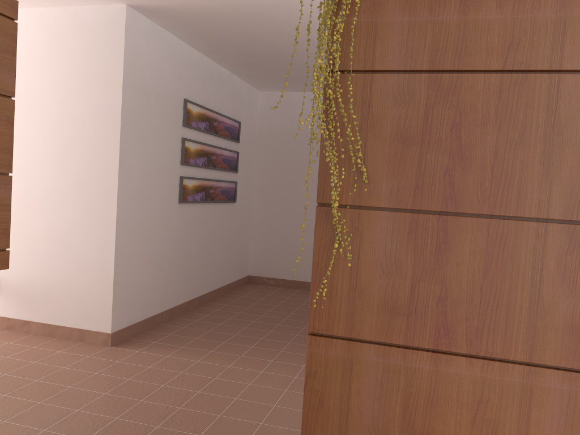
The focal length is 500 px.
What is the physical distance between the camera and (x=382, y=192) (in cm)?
148

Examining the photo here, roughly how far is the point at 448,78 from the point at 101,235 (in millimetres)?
2996

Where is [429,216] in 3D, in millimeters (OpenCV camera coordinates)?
(400, -2, 1447)

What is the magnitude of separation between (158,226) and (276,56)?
194 centimetres

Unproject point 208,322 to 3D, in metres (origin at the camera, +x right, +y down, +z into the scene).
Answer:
(-0.74, 0.95, 4.56)

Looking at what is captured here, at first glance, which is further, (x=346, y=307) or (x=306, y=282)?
(x=306, y=282)

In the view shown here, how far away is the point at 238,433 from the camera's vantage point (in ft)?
8.33

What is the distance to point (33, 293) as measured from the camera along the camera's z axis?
12.8ft

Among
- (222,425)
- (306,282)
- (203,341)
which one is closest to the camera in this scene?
(222,425)

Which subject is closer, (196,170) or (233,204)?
(196,170)

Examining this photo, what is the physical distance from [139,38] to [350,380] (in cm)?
321

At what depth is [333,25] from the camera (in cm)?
150

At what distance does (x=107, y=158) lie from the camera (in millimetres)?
3685

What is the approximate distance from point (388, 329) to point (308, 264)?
492 centimetres

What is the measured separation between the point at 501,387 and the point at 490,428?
123 mm

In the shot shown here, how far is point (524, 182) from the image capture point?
138 centimetres

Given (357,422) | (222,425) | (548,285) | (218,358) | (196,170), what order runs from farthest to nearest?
(196,170), (218,358), (222,425), (357,422), (548,285)

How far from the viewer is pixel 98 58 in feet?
12.1

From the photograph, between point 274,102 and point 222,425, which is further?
point 274,102

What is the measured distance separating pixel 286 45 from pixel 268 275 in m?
3.15

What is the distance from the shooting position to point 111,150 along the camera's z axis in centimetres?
368

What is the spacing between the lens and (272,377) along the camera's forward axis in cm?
332

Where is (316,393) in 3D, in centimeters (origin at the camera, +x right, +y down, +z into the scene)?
(8, 54, 155)
